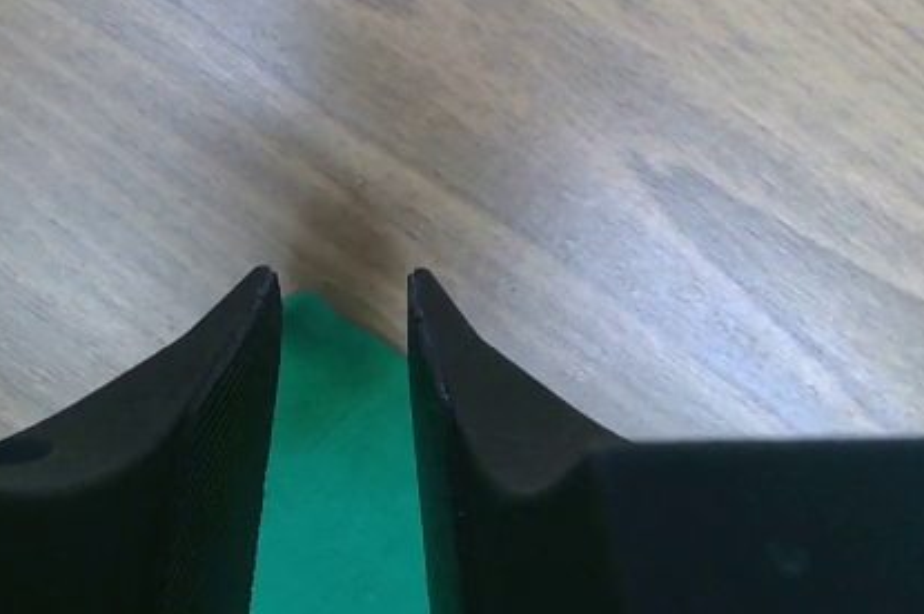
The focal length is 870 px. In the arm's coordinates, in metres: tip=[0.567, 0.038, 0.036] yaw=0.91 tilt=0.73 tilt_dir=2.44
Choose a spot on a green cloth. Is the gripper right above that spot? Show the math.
Green cloth: pixel (337, 597)
Spot straight below the gripper: (338, 269)
Gap right in the image: about -0.001 m
Gap up in the image: about -0.069 m
Image right, in the arm's axes = (cos(yaw), sin(yaw)) = (cos(0.91), sin(0.91)) = (0.614, 0.790)
Image up, in the arm's axes = (-sin(yaw), cos(yaw)) = (-0.790, 0.614)
Move = gap right * image right + gap up * image up = -0.001 * (0.614, 0.790) + (-0.069) * (-0.790, 0.614) = (0.054, -0.043) m
Goal = tip + move = (0.567, 0.038) + (0.054, -0.043) = (0.621, -0.005) m
Distance to move = sqrt(0.054^2 + (-0.043)^2) = 0.069 m
Lined up (within 0.02 m)? 0.069 >= 0.02, so no
